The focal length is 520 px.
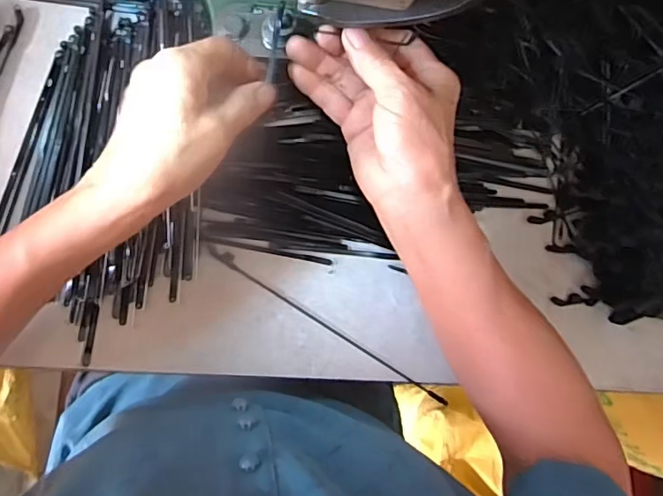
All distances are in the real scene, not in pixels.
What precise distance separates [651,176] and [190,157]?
317 millimetres

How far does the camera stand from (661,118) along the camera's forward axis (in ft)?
1.236

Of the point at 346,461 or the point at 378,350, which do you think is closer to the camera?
the point at 346,461

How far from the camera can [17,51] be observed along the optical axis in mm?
319

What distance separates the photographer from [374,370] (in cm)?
37.2

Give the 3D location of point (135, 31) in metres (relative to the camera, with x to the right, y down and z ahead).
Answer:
(-0.129, -0.143, 0.324)

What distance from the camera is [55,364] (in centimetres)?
31.6

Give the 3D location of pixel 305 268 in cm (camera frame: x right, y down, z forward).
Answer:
(-2.0, 1.4, 36.2)

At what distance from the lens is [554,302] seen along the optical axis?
403 mm

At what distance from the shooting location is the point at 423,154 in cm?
28.4

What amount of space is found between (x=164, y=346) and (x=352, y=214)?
0.519 ft

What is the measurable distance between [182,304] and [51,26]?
20.8 cm

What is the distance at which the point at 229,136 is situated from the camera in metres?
0.255

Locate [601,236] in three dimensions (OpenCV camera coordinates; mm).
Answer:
(191, -9, 392)

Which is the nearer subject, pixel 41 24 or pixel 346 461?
pixel 346 461

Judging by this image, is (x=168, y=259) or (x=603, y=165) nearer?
(x=168, y=259)

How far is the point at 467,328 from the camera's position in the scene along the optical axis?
0.317 m

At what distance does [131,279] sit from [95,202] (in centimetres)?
10.7

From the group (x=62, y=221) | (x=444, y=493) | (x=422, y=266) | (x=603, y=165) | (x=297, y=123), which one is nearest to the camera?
(x=62, y=221)

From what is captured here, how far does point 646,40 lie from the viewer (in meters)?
0.361

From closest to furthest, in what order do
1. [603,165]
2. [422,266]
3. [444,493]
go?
[444,493]
[422,266]
[603,165]

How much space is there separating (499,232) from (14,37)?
36.5cm

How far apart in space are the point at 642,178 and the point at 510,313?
15.4 cm
